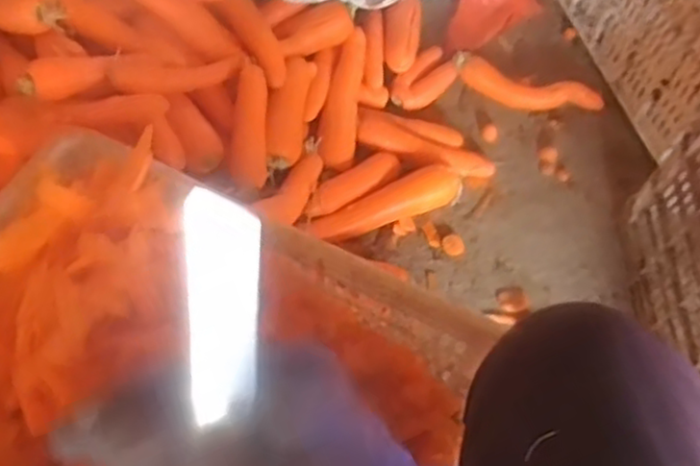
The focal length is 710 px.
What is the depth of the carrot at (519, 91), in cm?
112.5
